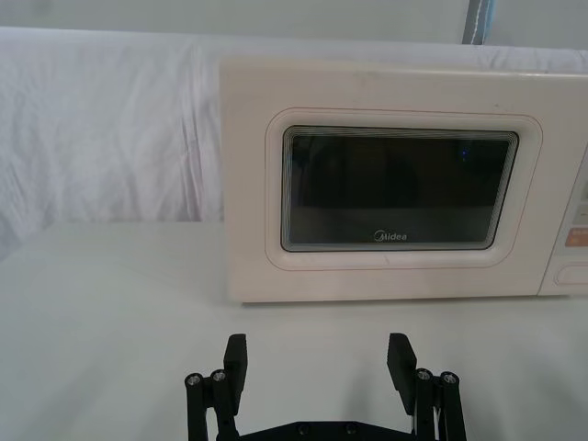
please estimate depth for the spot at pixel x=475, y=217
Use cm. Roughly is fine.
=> approximately 38 cm
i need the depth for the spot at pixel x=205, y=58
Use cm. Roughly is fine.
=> approximately 61 cm
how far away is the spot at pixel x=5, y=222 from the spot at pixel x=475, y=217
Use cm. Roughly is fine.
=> approximately 79 cm
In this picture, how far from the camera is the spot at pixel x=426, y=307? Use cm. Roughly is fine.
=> approximately 41 cm
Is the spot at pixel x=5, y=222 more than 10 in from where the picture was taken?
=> yes
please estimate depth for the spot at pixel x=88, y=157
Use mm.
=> approximately 648 mm
